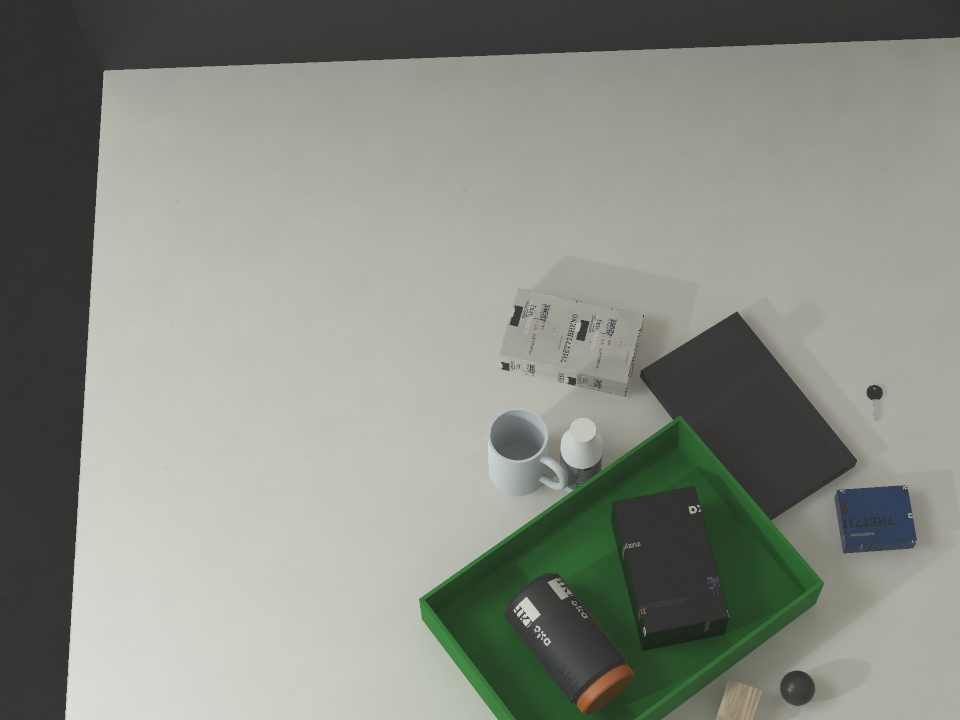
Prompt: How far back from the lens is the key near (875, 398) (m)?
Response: 2.41 meters

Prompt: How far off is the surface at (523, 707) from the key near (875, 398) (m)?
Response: 0.58 meters

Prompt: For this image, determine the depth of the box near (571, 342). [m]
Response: 2.41 meters

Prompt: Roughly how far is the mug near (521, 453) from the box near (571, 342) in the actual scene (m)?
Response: 0.15 meters

